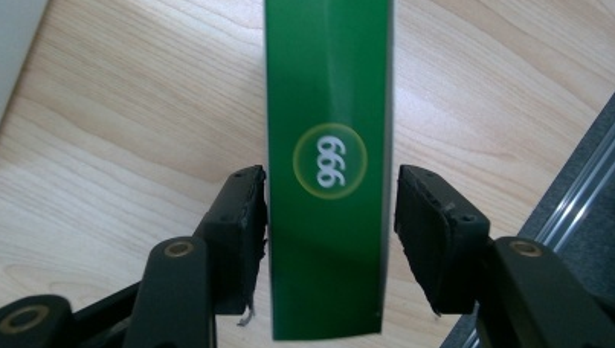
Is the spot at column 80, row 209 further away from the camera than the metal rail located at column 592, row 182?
No.
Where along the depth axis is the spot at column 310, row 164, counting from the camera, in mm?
79 millimeters.
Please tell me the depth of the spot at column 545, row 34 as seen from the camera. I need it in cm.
20.9 centimeters.
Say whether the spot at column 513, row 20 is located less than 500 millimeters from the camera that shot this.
Yes.
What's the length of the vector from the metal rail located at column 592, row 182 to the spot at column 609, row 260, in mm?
271 millimeters.
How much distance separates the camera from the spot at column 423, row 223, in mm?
84 millimeters.
